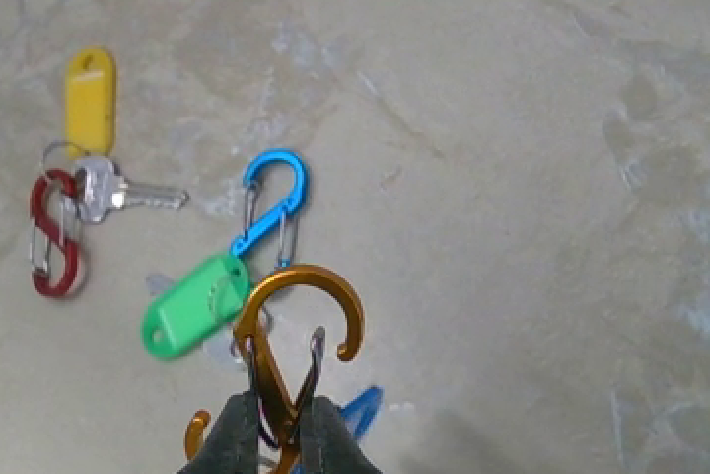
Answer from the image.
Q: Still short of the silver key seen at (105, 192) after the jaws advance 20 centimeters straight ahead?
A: no
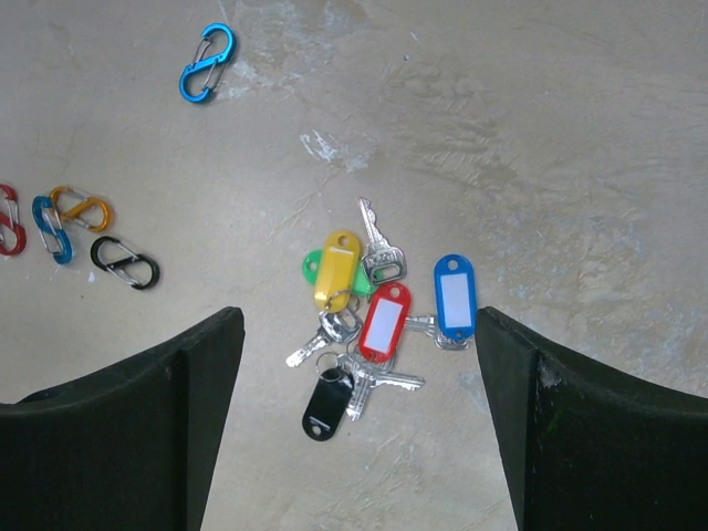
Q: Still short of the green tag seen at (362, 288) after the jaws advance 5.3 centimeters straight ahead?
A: yes
